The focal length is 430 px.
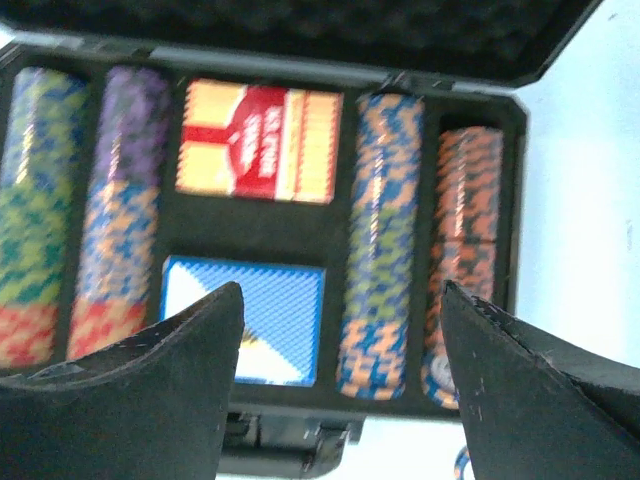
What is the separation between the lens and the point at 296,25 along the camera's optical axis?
0.260m

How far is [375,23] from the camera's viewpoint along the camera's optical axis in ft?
0.831

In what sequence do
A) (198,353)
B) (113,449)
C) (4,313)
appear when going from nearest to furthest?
(113,449) → (198,353) → (4,313)

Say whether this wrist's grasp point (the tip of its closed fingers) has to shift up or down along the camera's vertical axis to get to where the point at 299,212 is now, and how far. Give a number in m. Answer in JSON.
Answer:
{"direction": "up", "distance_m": 0.034}

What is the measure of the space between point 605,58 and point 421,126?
0.189 metres

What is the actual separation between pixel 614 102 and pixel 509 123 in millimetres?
126

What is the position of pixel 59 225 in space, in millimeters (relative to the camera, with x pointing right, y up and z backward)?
(-151, 8, -256)

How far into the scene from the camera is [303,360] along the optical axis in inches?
9.70

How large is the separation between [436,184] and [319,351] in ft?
0.403

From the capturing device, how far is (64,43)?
0.884 ft

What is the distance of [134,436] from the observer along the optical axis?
0.073m

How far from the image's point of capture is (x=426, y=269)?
25.7 cm

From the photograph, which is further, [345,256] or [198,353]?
[345,256]

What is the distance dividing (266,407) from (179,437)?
0.169 m

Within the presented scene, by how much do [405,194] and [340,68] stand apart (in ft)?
0.294

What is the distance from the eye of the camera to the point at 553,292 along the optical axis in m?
0.312

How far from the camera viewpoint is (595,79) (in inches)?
12.73

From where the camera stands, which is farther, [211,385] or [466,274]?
[466,274]

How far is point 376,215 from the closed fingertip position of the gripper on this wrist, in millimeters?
106

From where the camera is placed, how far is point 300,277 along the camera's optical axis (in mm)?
251

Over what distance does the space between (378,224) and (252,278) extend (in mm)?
79

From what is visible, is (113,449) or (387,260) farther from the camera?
(387,260)

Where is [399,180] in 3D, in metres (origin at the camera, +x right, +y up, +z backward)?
(0.046, 0.034, -0.248)

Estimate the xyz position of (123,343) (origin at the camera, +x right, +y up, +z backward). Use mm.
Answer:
(-42, -22, -94)

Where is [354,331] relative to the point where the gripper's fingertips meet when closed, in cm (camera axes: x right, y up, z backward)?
(1.3, -3.5, -9.6)

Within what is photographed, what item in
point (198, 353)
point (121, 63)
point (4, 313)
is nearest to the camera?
point (198, 353)

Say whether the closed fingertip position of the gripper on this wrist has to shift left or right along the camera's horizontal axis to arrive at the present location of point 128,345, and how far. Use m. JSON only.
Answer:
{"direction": "left", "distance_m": 0.048}
